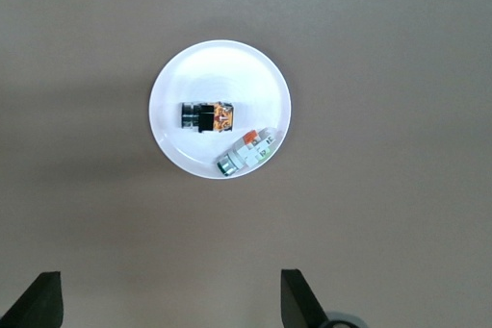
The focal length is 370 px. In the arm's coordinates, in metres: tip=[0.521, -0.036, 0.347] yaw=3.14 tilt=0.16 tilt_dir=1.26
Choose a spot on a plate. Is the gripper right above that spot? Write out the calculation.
Plate: pixel (223, 69)
Spot straight below the gripper: (197, 120)
Error right in the image ≈ 0.035 m
Error up in the image ≈ 0.061 m
Image right, in the arm's axes = (cos(yaw), sin(yaw)) = (cos(3.14), sin(3.14)) = (-1.000, 0.002)
Image up, in the arm's axes = (-sin(yaw), cos(yaw)) = (-0.002, -1.000)
Move = error right × image right + error up × image up = 0.035 × (-1.000, 0.002) + 0.061 × (-0.002, -1.000) = (-0.035, -0.061) m
Goal = tip + move = (0.521, -0.036) + (-0.035, -0.061) = (0.486, -0.097) m
Distance to move = √((-0.035)² + (-0.061)²) = 0.070 m
Lined up (within 0.02 m)? 0.070 ≥ 0.02, so no
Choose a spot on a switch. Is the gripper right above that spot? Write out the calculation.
Switch: pixel (206, 116)
Spot straight below the gripper: (197, 120)
Error right in the image ≈ 0.012 m
Error up in the image ≈ 0.004 m
Image right, in the arm's axes = (cos(yaw), sin(yaw)) = (cos(3.14), sin(3.14)) = (-1.000, 0.002)
Image up, in the arm's axes = (-sin(yaw), cos(yaw)) = (-0.002, -1.000)
Move = error right × image right + error up × image up = 0.012 × (-1.000, 0.002) + 0.004 × (-0.002, -1.000) = (-0.012, -0.004) m
Goal = tip + move = (0.521, -0.036) + (-0.012, -0.004) = (0.509, -0.040) m
Distance to move = √((-0.012)² + (-0.004)²) = 0.013 m
Lined up (within 0.02 m)? 0.013 < 0.02, so yes
